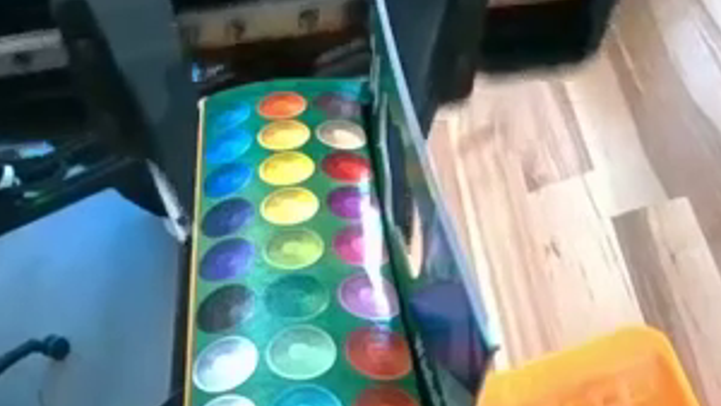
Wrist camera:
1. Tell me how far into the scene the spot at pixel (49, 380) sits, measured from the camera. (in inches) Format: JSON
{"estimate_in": 72.4}
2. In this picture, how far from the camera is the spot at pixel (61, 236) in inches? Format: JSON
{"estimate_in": 85.3}
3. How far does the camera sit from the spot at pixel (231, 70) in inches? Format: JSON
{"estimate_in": 7.5}
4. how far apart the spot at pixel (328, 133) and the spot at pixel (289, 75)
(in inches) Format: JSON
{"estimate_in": 3.1}
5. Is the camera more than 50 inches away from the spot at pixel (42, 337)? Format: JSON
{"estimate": true}
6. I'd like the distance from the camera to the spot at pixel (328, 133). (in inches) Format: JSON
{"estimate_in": 4.6}
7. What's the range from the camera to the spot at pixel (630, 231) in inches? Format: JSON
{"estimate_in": 20.3}
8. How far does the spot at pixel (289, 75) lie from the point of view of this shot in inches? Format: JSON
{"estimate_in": 7.6}
